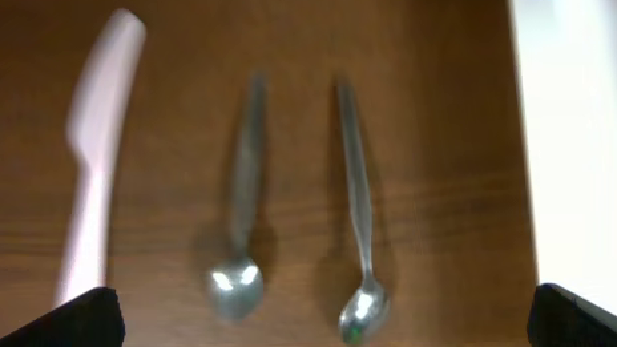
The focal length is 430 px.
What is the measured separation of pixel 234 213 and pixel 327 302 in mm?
67

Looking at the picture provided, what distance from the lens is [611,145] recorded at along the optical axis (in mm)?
199

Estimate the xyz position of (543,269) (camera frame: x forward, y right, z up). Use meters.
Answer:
(0.212, 0.118, -0.048)

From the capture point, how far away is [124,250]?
23.7cm

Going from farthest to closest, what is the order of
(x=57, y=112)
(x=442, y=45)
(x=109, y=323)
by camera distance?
1. (x=57, y=112)
2. (x=442, y=45)
3. (x=109, y=323)

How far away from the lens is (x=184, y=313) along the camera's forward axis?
237 millimetres

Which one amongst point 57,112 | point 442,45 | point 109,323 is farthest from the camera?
point 57,112

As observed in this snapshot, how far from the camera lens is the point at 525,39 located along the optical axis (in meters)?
0.199

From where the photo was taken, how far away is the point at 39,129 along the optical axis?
0.772 ft

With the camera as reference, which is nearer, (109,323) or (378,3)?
(109,323)

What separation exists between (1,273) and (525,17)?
306mm

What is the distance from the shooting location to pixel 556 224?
20.8 cm

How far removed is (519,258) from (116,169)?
213 mm

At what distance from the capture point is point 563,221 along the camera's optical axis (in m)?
0.207

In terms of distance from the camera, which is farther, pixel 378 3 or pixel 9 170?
pixel 9 170

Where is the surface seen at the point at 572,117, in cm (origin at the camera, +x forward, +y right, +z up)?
(20.0, 12.7, 2.7)

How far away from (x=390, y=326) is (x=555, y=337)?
148 mm

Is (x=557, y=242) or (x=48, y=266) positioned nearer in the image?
(x=557, y=242)

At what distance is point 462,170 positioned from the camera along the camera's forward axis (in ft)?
0.697

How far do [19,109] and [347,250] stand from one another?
0.624 feet

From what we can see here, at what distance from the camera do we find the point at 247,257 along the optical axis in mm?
229

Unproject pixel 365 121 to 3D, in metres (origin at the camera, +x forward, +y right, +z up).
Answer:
(0.215, 0.029, 0.026)
